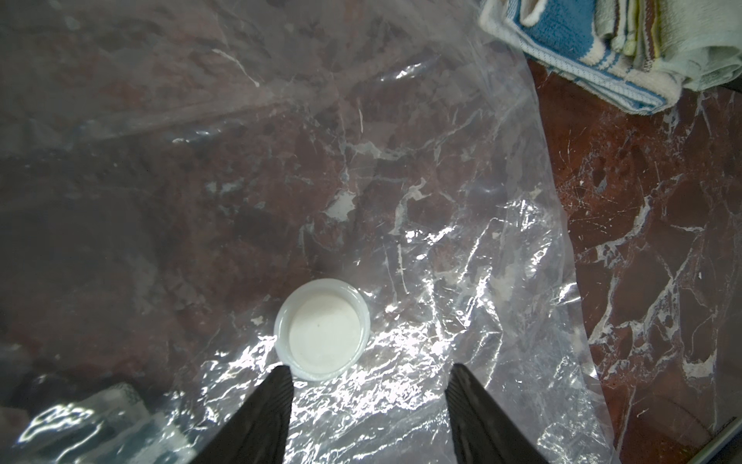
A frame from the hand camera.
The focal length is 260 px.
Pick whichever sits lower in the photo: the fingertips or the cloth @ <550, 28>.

the fingertips

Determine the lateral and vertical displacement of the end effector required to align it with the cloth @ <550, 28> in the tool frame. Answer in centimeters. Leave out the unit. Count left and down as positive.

(-11.8, -12.2)

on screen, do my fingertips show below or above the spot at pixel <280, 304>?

below

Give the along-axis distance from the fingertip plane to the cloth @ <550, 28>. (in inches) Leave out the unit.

5.7

